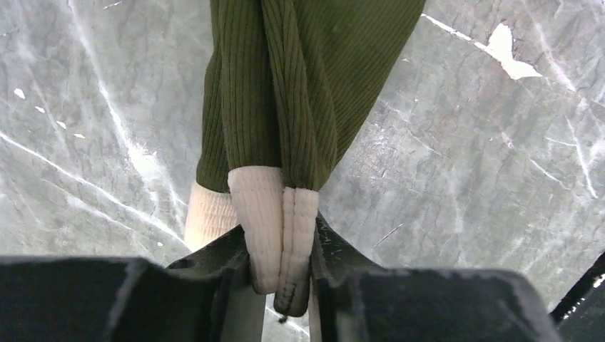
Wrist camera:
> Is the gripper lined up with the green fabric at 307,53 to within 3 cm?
No.
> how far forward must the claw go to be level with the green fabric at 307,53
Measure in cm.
2.6
